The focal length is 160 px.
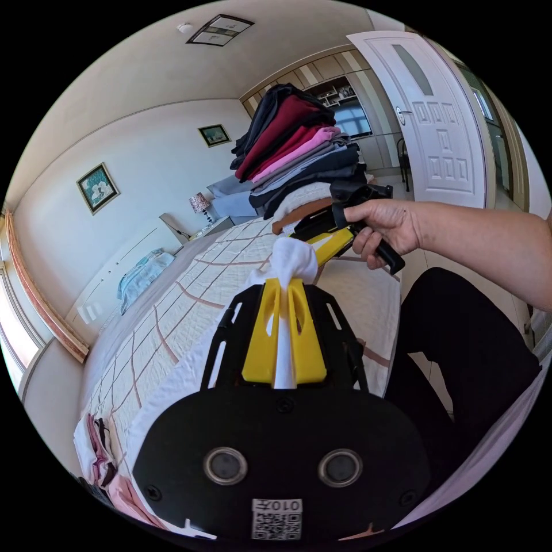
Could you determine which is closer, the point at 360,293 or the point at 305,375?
the point at 305,375

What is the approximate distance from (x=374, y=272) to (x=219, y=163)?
11.018 ft

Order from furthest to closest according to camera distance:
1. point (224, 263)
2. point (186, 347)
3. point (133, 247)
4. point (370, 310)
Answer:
1. point (133, 247)
2. point (224, 263)
3. point (186, 347)
4. point (370, 310)

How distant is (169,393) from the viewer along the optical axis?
27.6 centimetres

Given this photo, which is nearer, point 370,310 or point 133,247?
point 370,310

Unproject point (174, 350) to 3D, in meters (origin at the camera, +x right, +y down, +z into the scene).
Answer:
(-0.312, 0.209, 0.404)

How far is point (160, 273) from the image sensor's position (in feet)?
4.797

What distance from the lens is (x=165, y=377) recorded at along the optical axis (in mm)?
331

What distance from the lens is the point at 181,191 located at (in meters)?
2.072

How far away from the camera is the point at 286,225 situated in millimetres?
604

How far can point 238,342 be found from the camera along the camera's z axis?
75mm

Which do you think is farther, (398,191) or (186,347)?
(398,191)

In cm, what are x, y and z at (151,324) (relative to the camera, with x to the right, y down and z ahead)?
(-61.7, 21.2, 63.1)

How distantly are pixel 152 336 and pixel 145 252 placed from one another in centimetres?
183.8

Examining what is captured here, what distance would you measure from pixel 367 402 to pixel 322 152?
1.654 feet

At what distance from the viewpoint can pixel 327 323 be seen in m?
0.084

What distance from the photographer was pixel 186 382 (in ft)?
0.928

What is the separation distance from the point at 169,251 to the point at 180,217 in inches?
23.21

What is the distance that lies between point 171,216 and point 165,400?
2535mm

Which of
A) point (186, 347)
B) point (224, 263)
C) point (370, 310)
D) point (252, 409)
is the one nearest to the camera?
point (252, 409)

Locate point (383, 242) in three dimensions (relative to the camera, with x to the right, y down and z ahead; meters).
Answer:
(0.145, -0.052, 0.188)

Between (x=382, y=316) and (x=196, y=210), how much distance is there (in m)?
2.650

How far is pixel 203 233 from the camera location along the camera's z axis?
6.771 ft
